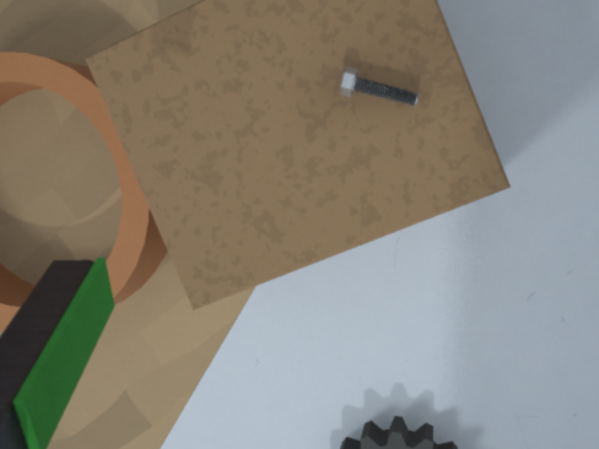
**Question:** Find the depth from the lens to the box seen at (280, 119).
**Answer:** Depth: 0.166 m.

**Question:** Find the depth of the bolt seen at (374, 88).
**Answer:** Depth: 0.156 m.

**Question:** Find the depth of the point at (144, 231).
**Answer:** Depth: 0.209 m.

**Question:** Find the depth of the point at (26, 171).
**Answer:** Depth: 0.242 m.

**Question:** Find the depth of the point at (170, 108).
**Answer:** Depth: 0.172 m.

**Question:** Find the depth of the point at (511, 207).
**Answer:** Depth: 0.206 m.

